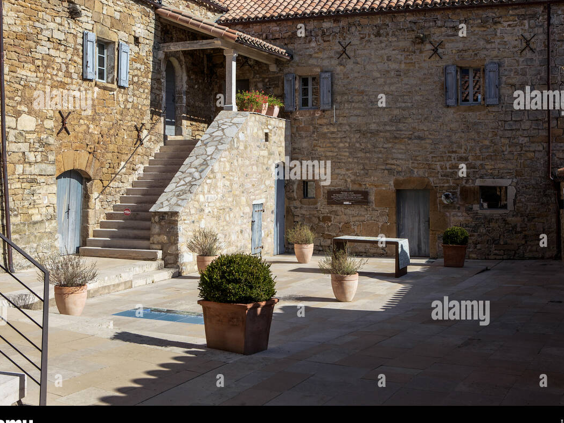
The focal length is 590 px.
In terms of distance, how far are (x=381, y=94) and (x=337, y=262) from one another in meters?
7.59

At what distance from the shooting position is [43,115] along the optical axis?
11.5 metres

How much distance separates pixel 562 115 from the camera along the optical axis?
14.6 metres

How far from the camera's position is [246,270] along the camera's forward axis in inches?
257

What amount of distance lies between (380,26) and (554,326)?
10.4 meters

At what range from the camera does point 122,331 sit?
23.9 ft

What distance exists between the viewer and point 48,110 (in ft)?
38.0

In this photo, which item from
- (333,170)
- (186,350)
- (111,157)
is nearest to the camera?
(186,350)

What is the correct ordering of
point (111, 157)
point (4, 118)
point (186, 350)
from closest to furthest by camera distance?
point (186, 350)
point (4, 118)
point (111, 157)

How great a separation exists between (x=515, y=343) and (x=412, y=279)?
5271 mm

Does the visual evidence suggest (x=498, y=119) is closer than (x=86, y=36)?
No

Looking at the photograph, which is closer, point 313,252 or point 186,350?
point 186,350

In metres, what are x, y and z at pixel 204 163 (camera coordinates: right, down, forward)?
(-1.67, -1.05, 12.77)

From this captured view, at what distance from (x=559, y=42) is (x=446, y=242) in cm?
585

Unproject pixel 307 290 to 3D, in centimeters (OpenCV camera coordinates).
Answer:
(48, 146, 1095)

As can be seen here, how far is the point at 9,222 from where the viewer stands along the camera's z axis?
1056 cm

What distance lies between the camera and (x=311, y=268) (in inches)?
537

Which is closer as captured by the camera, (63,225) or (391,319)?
(391,319)

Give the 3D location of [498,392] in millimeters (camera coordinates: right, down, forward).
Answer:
(1887, 1577, 5111)

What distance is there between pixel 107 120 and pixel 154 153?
1930 millimetres

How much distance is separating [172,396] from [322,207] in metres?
12.1

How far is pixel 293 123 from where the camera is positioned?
17015 mm

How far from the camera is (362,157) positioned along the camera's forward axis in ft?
53.5
